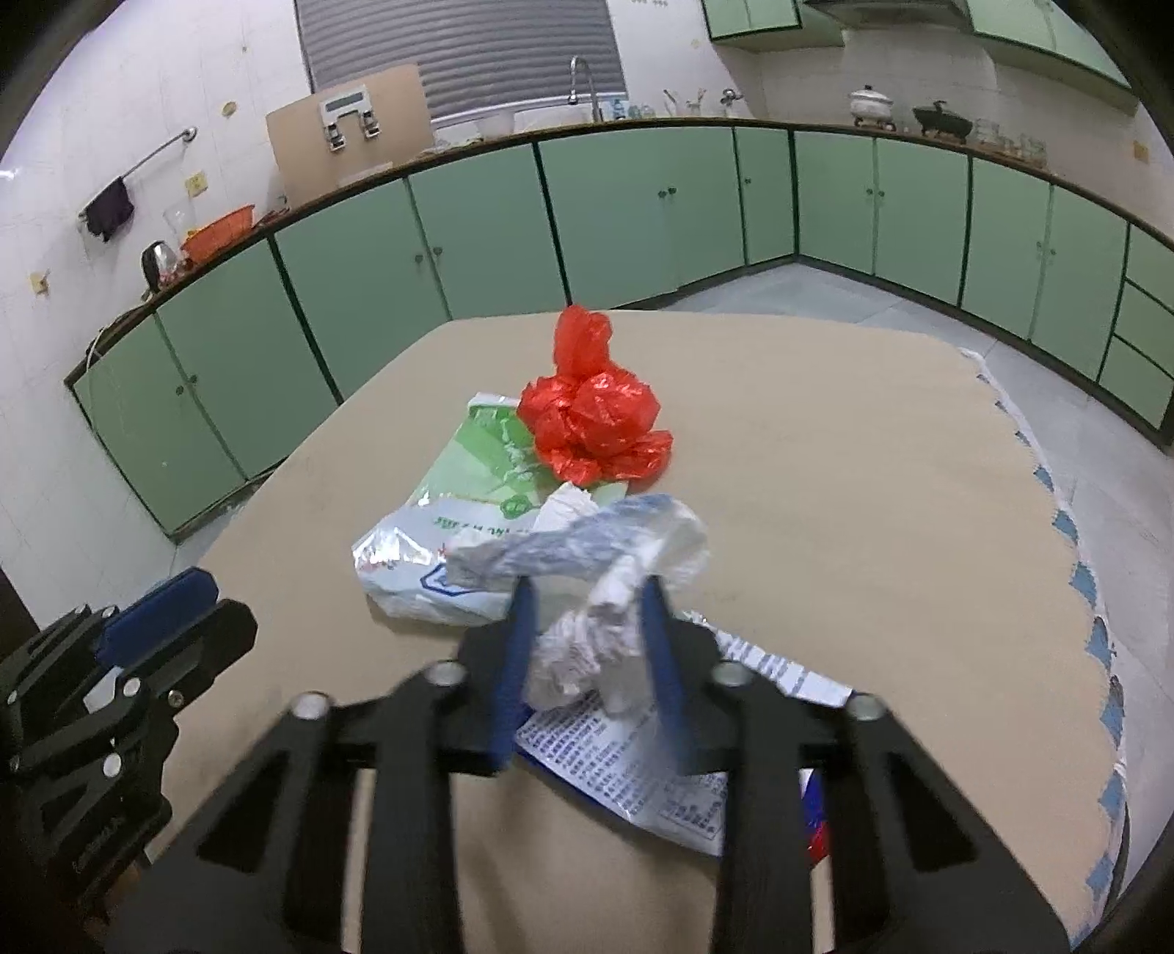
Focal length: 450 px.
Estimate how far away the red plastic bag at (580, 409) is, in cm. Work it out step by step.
Physical size: about 5.8 cm
Edge pixels: (535, 438), (636, 376)
Size in the image = sqrt((636 - 535)^2 + (438 - 376)^2) = 119 px
Distance from the camera = focal length * physical size / size in the image = 450 * 5.8 / 119 = 21.9 cm
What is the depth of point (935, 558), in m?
0.153
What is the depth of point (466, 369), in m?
0.366
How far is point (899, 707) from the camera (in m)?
0.115
